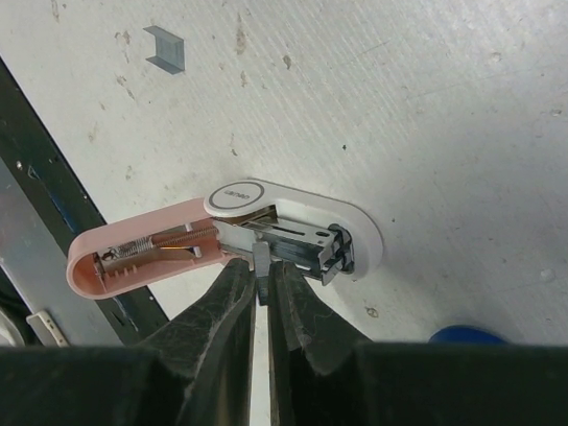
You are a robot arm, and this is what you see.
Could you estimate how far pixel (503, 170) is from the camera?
Around 0.113 m
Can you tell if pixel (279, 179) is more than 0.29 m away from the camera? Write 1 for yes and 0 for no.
0
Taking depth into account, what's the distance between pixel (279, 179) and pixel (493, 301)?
Around 0.083 m
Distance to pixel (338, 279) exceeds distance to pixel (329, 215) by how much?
Around 0.024 m
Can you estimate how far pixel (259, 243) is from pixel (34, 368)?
Around 0.123 m
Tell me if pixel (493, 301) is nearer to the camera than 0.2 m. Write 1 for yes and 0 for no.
1
